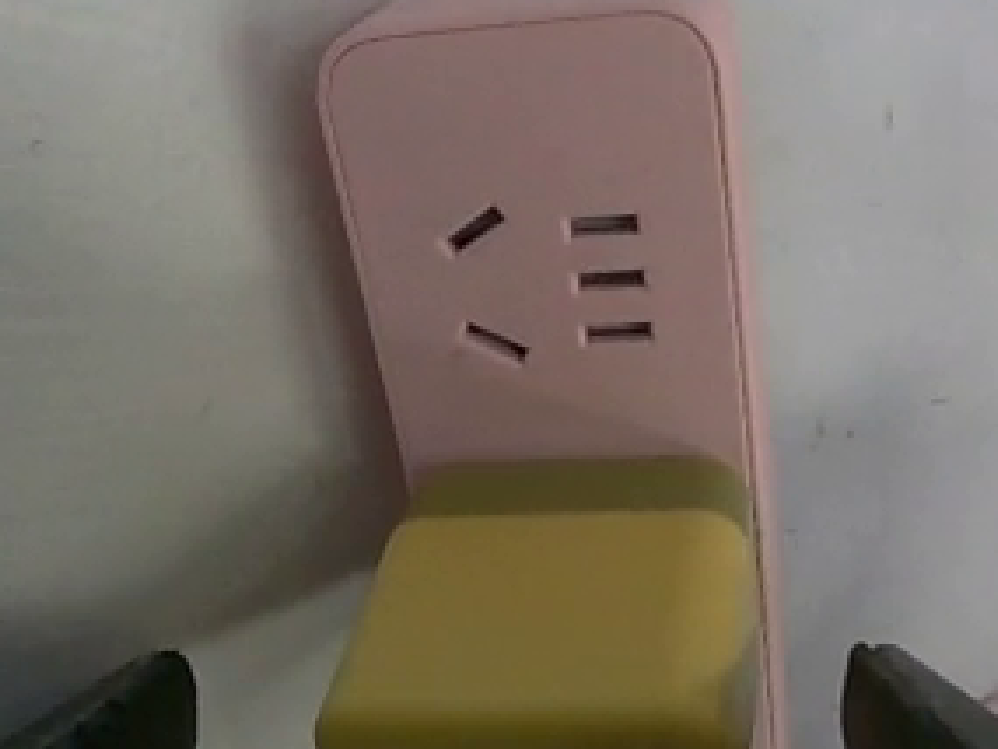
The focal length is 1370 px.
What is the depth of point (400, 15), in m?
0.140
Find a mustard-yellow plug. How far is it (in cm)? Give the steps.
Pixel: (548, 712)
Edges: (334, 677), (751, 677)
Apparent size = 751 − 334 = 417 px
True size ≈ 4.1 cm
Depth = focal length × true size / apparent size = 1370 × 4.1 / 417 = 13.5 cm
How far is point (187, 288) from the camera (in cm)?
14.8
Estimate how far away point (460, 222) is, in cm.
14.5
